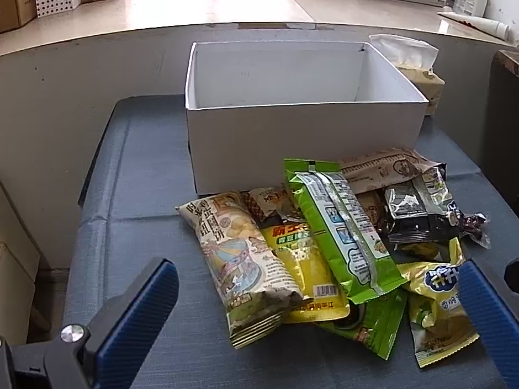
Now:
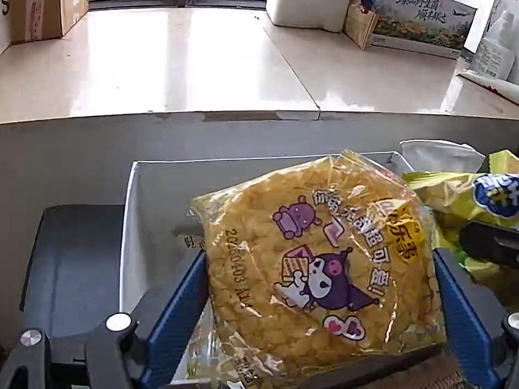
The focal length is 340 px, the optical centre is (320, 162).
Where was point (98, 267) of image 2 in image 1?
[162, 129]
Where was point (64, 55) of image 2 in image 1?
[126, 6]
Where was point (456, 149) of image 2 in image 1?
[415, 42]
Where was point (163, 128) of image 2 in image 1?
[209, 34]
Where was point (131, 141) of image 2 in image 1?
[189, 43]
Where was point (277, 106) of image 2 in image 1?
[288, 20]
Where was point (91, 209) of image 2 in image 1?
[154, 98]
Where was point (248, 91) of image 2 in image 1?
[267, 14]
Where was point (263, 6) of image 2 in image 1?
out of view
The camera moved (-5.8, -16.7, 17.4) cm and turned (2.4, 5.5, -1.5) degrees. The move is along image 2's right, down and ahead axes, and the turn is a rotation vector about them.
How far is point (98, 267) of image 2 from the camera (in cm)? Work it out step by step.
In image 1: (162, 129)
Lens distortion: too large to triangulate
Estimated depth ≈ 30.8 cm
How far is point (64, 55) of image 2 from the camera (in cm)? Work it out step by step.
In image 1: (126, 6)
Lens distortion: too large to triangulate
Estimated depth ≈ 42.1 cm
